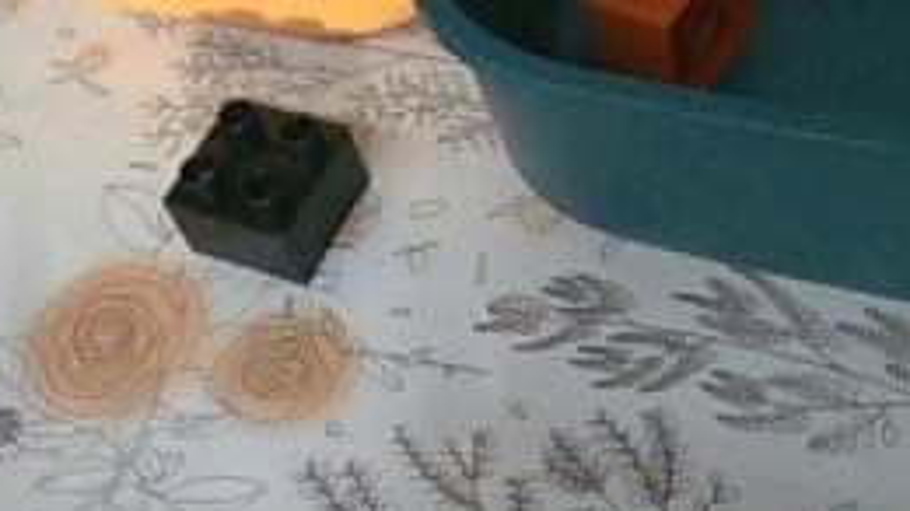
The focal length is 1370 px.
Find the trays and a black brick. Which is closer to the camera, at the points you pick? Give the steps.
Trays: at (880, 194), depth: about 23.1 cm
Black brick: at (264, 187), depth: about 29.2 cm
Comparison: 23.1 < 29.2
Closer: trays
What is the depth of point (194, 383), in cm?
29.1
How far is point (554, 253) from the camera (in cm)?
29.5
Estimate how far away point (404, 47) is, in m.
0.337
